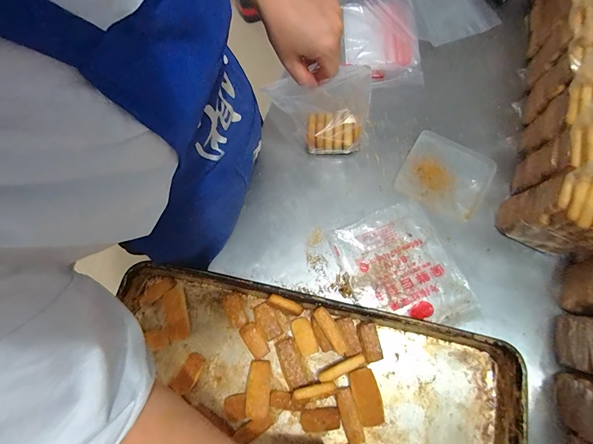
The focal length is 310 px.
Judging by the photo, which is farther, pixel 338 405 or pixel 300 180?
pixel 300 180

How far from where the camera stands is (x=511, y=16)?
2.292 ft

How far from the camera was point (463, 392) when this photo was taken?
453 millimetres

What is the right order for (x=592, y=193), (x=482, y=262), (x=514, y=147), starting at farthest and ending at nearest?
(x=514, y=147) > (x=482, y=262) > (x=592, y=193)

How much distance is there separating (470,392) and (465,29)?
695mm

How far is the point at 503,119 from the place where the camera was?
0.60m

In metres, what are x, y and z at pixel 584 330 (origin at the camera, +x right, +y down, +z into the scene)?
(0.401, 0.152, 0.431)

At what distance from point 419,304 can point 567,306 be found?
0.22 meters

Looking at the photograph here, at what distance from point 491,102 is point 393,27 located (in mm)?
245

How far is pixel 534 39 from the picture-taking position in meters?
0.63

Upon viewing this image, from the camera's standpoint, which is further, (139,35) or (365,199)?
(365,199)

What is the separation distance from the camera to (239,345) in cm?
48.9

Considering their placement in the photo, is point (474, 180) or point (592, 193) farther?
point (474, 180)

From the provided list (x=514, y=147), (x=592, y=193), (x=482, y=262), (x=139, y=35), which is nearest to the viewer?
(x=139, y=35)

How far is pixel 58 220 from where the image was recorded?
174 mm

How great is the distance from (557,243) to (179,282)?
0.59 metres

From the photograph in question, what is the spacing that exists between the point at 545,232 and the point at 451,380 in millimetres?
260

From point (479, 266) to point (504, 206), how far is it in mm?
111

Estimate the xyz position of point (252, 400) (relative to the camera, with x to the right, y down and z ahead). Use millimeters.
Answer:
(-63, 254, 440)

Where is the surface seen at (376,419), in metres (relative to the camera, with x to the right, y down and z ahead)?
(0.111, 0.277, 0.433)

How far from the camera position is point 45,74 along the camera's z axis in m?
0.15

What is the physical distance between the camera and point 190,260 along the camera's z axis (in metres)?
0.49

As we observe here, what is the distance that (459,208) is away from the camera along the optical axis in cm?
54.1
